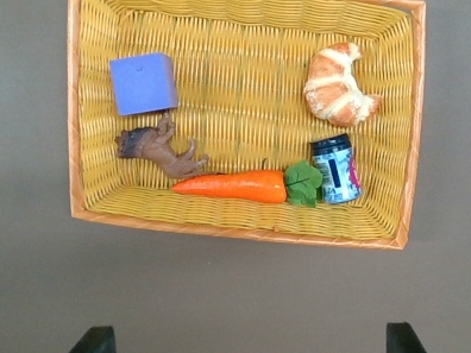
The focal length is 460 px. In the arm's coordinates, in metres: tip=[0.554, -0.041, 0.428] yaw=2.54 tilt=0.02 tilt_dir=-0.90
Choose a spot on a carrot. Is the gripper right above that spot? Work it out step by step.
Carrot: at (258, 184)
Spot straight below the gripper: (278, 178)
Gap right in the picture ~ -0.024 m
Gap up in the picture ~ -0.007 m
Picture right, in the arm's axes = (cos(yaw), sin(yaw)) = (cos(2.54), sin(2.54)) = (-0.824, 0.566)
Picture up, in the arm's axes = (-sin(yaw), cos(yaw)) = (-0.566, -0.824)
Move = gap right * picture right + gap up * picture up = -0.024 * (-0.824, 0.566) + (-0.007) * (-0.566, -0.824) = (0.024, -0.008) m
Target = tip + move = (0.554, -0.041) + (0.024, -0.008) = (0.578, -0.049) m
Length of the move = sqrt(0.024**2 + (-0.008)**2) = 0.025 m
Lined up (within 0.02 m)? 0.025 >= 0.02, so no
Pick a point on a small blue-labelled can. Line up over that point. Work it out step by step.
Small blue-labelled can: at (332, 152)
Spot straight below the gripper: (278, 178)
Gap right in the picture ~ 0.063 m
Gap up in the picture ~ 0.031 m
Picture right, in the arm's axes = (cos(yaw), sin(yaw)) = (cos(2.54), sin(2.54)) = (-0.824, 0.566)
Picture up, in the arm's axes = (-sin(yaw), cos(yaw)) = (-0.566, -0.824)
Move = gap right * picture right + gap up * picture up = 0.063 * (-0.824, 0.566) + 0.031 * (-0.566, -0.824) = (-0.069, 0.010) m
Target = tip + move = (0.554, -0.041) + (-0.069, 0.010) = (0.485, -0.031) m
Length of the move = sqrt((-0.069)**2 + 0.010**2) = 0.070 m
Already lined up (within 0.02 m)? 0.070 >= 0.02, so no
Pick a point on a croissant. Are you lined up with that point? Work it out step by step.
Croissant: at (334, 99)
Spot straight below the gripper: (278, 178)
Gap right in the picture ~ 0.065 m
Gap up in the picture ~ 0.092 m
Picture right, in the arm's axes = (cos(yaw), sin(yaw)) = (cos(2.54), sin(2.54)) = (-0.824, 0.566)
Picture up, in the arm's axes = (-sin(yaw), cos(yaw)) = (-0.566, -0.824)
Move = gap right * picture right + gap up * picture up = 0.065 * (-0.824, 0.566) + 0.092 * (-0.566, -0.824) = (-0.106, -0.039) m
Target = tip + move = (0.554, -0.041) + (-0.106, -0.039) = (0.448, -0.080) m
Length of the move = sqrt((-0.106)**2 + (-0.039)**2) = 0.113 m
Lined up (within 0.02 m)? 0.113 >= 0.02, so no
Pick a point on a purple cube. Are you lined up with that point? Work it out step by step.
Purple cube: at (142, 79)
Spot straight below the gripper: (278, 178)
Gap right in the picture ~ -0.146 m
Gap up in the picture ~ 0.117 m
Picture right, in the arm's axes = (cos(yaw), sin(yaw)) = (cos(2.54), sin(2.54)) = (-0.824, 0.566)
Picture up, in the arm's axes = (-sin(yaw), cos(yaw)) = (-0.566, -0.824)
Move = gap right * picture right + gap up * picture up = -0.146 * (-0.824, 0.566) + 0.117 * (-0.566, -0.824) = (0.054, -0.179) m
Target = tip + move = (0.554, -0.041) + (0.054, -0.179) = (0.608, -0.220) m
Length of the move = sqrt(0.054**2 + (-0.179)**2) = 0.187 m
Lined up (within 0.02 m)? 0.187 >= 0.02, so no
